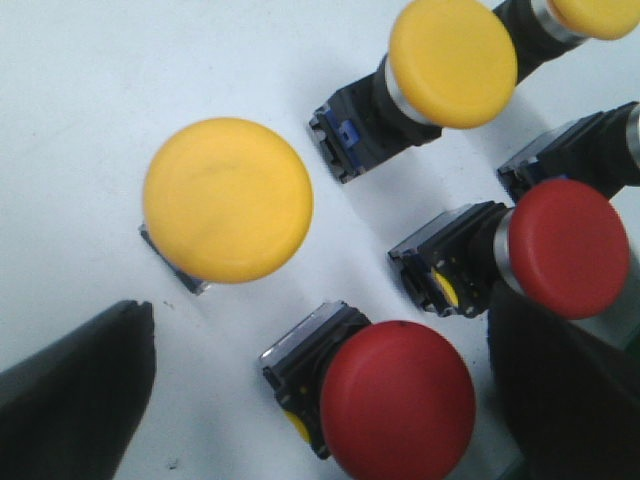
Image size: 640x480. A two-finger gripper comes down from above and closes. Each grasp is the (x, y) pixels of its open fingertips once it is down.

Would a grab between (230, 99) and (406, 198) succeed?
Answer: No

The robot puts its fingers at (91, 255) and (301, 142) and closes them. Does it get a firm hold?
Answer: Yes

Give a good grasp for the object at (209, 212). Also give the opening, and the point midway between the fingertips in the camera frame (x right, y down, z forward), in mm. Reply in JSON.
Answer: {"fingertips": [[119, 155], [310, 274]], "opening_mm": 62, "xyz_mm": [-29, -1, 138]}

